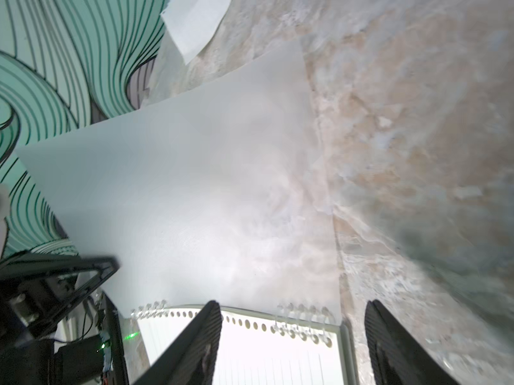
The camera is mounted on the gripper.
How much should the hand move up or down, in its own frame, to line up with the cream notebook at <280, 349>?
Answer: 8.1 centimeters down
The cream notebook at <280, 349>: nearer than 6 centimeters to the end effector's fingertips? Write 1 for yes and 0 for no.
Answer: 0
